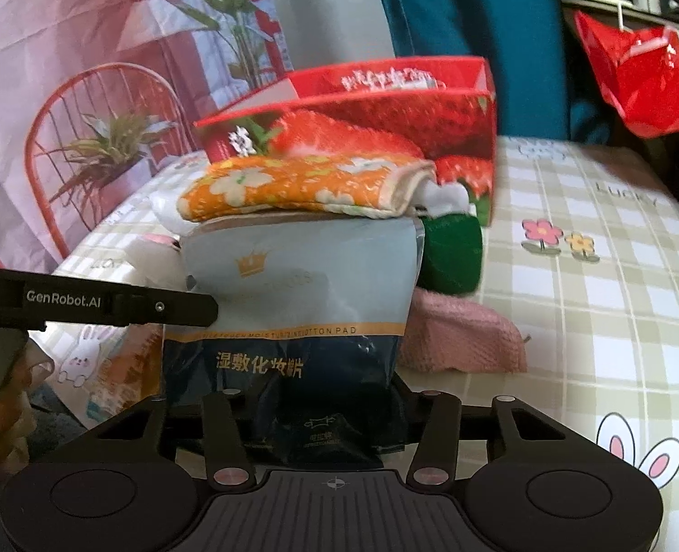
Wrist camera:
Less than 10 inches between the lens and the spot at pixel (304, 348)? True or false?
True.

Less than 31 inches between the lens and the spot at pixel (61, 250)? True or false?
True.

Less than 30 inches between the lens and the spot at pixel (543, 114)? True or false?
True.

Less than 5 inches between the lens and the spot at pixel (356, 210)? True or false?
False.

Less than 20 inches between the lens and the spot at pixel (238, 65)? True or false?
False.

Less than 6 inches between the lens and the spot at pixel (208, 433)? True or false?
True.

